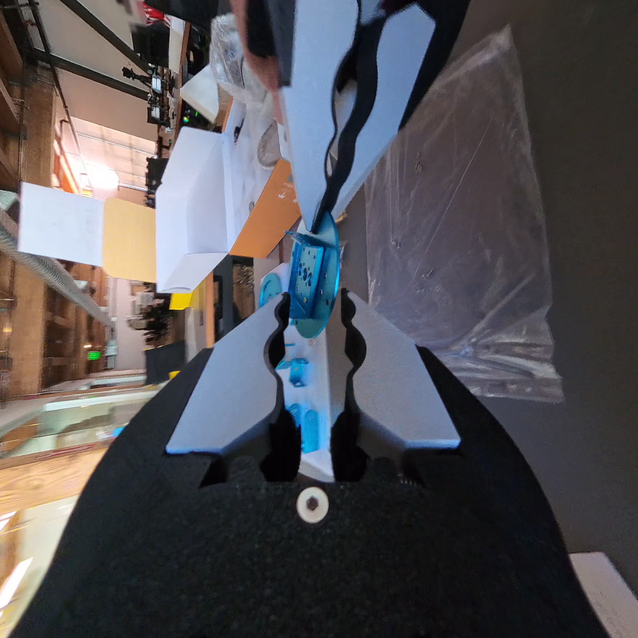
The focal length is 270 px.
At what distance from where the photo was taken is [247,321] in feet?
0.35

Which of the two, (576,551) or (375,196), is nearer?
(576,551)

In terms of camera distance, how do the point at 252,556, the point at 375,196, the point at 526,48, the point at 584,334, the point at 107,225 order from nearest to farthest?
the point at 252,556, the point at 584,334, the point at 526,48, the point at 375,196, the point at 107,225

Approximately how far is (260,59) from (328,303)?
0.392 ft

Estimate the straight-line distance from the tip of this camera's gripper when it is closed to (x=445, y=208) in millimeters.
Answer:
182

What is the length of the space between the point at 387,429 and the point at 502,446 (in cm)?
2.7

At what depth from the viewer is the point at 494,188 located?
21.8 cm

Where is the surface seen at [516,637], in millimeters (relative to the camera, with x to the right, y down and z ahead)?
(27, 44, 37)

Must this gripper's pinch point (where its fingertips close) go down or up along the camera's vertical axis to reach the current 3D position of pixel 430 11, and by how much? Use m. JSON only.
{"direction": "up", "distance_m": 0.116}

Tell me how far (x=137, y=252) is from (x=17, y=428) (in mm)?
4840

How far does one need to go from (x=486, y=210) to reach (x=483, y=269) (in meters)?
0.05

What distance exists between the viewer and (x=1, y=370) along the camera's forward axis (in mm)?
4610

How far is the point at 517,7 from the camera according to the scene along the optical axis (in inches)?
8.08

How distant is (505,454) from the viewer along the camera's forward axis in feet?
0.20

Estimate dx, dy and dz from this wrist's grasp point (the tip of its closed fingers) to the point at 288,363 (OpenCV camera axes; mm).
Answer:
(-56, 96, 337)

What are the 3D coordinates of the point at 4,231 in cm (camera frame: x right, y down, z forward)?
(-397.4, -110.6, 338.2)

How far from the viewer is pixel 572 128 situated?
179 millimetres

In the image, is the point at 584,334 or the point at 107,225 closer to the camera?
the point at 584,334

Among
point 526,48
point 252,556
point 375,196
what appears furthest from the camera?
point 375,196

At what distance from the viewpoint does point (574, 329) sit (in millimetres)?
177

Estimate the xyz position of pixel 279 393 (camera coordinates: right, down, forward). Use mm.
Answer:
(-11, 21, 76)

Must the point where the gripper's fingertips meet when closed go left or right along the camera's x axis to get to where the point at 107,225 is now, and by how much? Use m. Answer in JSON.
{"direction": "left", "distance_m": 0.849}

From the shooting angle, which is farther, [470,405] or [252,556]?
[470,405]

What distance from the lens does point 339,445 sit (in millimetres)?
372

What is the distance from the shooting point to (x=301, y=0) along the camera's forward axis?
0.325 feet

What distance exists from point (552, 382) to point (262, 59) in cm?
25.9

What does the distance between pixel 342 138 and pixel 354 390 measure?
0.420 feet
